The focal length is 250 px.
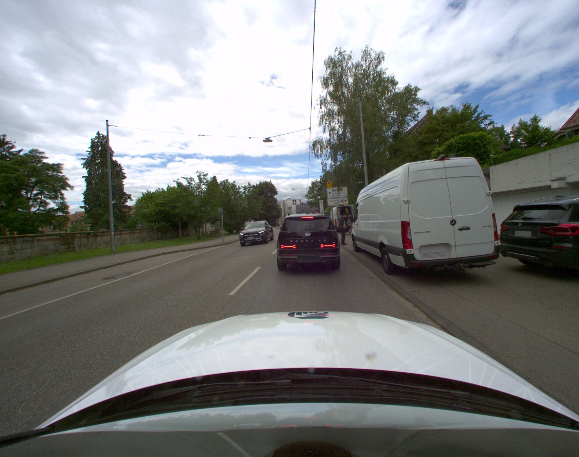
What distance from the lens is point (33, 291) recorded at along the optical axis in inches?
301

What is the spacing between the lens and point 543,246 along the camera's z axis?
15.2 feet

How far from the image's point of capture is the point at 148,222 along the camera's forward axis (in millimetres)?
29786

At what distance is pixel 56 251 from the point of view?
16103mm

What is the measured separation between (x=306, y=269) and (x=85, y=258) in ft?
44.2

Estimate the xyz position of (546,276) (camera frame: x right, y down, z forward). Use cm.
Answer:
(526, 97, 478)

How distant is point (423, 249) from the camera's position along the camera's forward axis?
16.1 ft

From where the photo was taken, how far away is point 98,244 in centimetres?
1939

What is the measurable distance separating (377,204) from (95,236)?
20.7 m

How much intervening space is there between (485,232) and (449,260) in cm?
98

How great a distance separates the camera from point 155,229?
89.7ft

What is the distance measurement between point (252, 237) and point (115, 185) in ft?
141

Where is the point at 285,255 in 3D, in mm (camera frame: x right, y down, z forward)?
(-73, 719, 6939)

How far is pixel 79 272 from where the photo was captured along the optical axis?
995cm

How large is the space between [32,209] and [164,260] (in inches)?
1621

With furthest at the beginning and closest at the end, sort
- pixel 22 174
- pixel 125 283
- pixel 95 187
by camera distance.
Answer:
pixel 95 187 > pixel 22 174 > pixel 125 283

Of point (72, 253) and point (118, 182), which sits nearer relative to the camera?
point (72, 253)

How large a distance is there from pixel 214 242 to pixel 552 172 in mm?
21169

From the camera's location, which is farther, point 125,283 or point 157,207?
point 157,207

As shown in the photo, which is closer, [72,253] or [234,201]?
[72,253]

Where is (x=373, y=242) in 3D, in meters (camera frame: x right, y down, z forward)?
(2.56, 0.41, 7.31)

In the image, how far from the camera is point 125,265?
11.8 metres

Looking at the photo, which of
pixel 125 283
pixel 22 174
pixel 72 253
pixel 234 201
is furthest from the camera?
pixel 22 174
